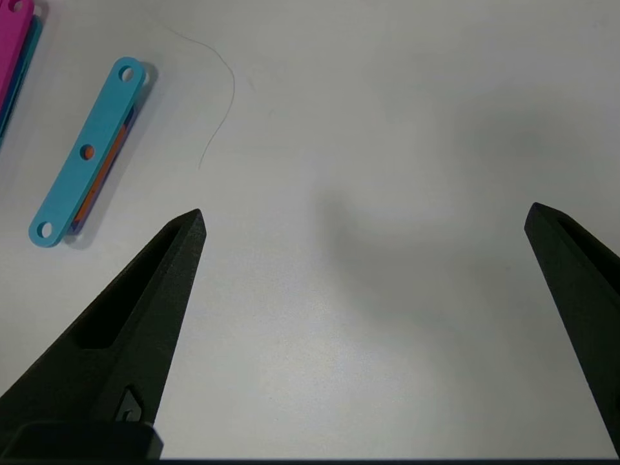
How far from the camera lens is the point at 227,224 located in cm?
23.6

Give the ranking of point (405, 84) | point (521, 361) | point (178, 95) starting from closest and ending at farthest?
point (521, 361) < point (405, 84) < point (178, 95)

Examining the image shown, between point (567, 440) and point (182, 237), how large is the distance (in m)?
0.199

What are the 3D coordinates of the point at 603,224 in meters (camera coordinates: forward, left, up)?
(0.198, -0.145, 0.004)

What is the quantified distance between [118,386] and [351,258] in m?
0.157

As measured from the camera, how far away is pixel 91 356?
0.075 metres

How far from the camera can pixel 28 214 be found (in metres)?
0.263

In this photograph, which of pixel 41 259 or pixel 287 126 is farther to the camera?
pixel 41 259

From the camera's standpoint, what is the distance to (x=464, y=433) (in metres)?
0.199

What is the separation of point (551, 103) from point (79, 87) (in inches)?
10.71

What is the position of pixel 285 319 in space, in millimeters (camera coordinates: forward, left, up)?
(224, 13, -46)

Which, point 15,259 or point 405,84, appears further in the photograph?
point 15,259

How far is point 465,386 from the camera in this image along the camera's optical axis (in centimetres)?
20.2

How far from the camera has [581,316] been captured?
0.300ft

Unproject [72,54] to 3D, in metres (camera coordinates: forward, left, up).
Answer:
(0.269, 0.147, 0.110)

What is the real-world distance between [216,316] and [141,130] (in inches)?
4.66

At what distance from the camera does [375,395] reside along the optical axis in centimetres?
20.9

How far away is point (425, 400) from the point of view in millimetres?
204

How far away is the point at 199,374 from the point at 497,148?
198 mm

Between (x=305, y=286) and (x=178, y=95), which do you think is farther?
(x=178, y=95)

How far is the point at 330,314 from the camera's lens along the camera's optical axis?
0.219m

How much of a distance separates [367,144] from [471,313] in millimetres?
103

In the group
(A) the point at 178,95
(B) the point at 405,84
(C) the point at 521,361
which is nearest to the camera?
(C) the point at 521,361
